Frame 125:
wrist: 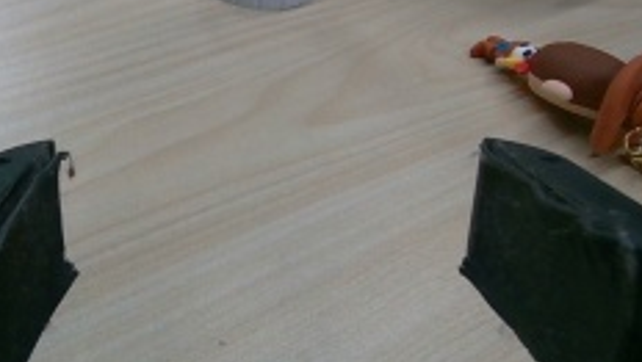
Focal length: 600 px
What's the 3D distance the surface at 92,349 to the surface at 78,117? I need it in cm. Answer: 8.4
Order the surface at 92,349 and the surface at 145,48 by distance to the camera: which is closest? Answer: surface at 92,349
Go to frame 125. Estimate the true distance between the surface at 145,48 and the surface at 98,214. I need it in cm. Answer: 8.3
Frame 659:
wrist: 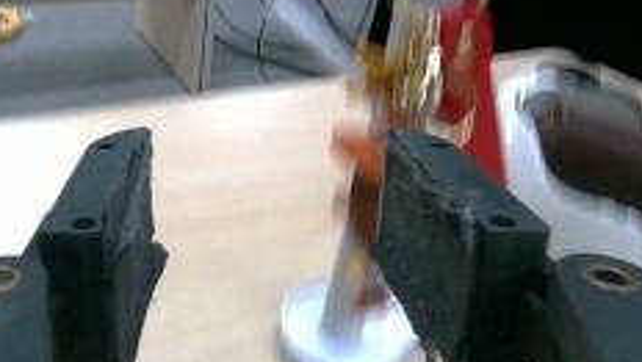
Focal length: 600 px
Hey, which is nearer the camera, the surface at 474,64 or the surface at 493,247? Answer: surface at 493,247
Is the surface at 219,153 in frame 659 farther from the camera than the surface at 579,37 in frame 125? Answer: yep
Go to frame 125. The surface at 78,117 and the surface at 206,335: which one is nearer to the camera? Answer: surface at 206,335
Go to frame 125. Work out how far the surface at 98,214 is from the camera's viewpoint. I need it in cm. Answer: 16.8
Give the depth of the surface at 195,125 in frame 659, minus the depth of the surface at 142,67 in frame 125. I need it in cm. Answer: 23.0
